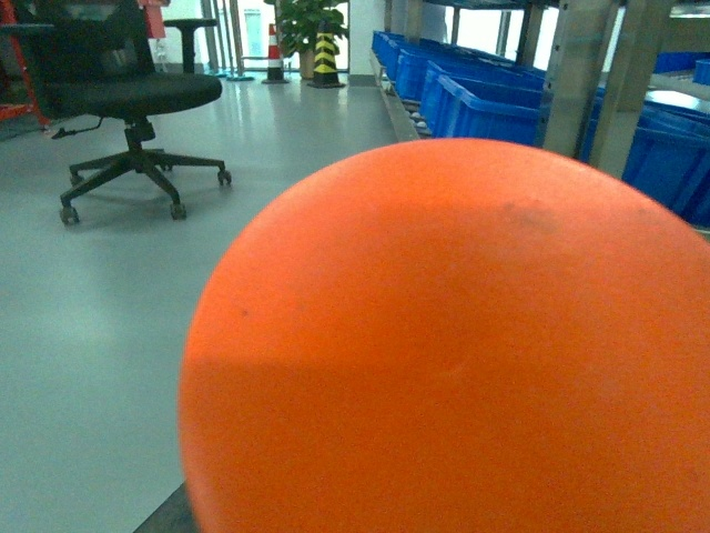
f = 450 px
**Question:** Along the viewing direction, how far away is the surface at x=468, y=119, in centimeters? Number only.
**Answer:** 79.7

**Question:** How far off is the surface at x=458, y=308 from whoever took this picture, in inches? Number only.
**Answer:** 2.5

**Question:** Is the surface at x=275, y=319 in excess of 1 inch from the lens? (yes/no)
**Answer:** Yes

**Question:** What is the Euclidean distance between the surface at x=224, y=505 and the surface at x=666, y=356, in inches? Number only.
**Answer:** 2.5

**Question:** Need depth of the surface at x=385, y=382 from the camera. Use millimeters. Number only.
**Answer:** 60

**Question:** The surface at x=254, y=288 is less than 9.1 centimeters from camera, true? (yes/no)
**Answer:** Yes

